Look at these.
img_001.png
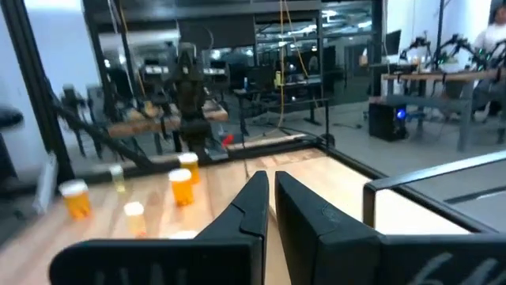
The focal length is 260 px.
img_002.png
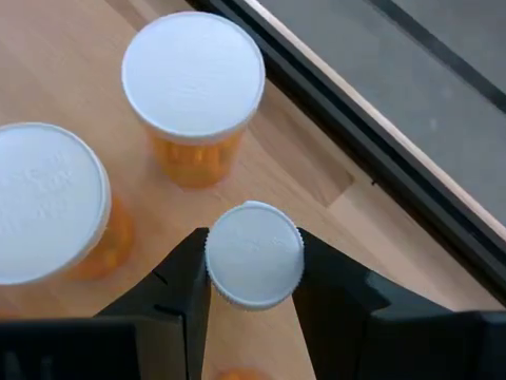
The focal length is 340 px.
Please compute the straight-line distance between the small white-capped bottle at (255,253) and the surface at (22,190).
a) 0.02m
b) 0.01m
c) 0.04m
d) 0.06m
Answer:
d)
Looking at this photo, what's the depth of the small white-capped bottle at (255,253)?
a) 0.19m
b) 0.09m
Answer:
b)
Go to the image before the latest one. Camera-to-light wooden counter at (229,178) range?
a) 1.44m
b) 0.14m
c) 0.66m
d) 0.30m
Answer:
c)
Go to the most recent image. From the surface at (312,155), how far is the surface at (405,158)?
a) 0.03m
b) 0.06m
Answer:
b)
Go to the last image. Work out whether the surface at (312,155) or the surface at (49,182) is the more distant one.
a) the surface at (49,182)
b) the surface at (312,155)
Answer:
b)
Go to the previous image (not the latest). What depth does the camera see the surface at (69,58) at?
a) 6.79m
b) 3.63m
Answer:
b)
